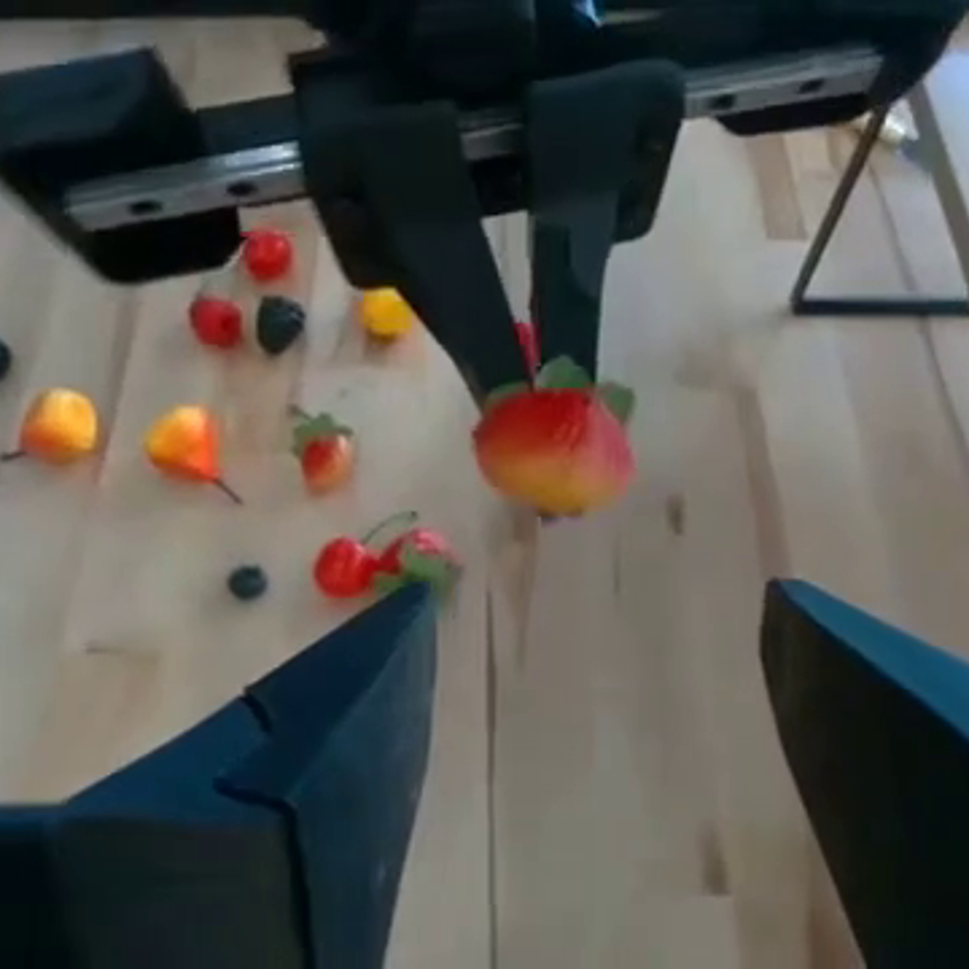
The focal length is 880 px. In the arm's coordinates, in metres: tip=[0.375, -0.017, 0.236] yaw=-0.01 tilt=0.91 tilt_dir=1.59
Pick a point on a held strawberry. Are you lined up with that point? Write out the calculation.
Held strawberry: at (553, 442)
Spot straight below the gripper: (580, 887)
Gap right in the picture ≈ -0.007 m
Gap up in the picture ≈ 0.037 m
Picture right, in the arm's axes = (cos(yaw), sin(yaw)) = (cos(-0.01), sin(-0.01)) = (1.000, -0.010)
Picture up, in the arm's axes = (-sin(yaw), cos(yaw)) = (0.010, 1.000)
Move = gap right · picture right + gap up · picture up = -0.007 · (1.000, -0.010) + 0.037 · (0.010, 1.000) = (-0.007, 0.037) m
Target = tip + move = (0.375, -0.017) + (-0.007, 0.037) = (0.368, 0.020) m
Distance to move = √((-0.007)² + 0.037²) = 0.038 m
Lined up (within 0.02 m)? 0.038 ≥ 0.02, so no
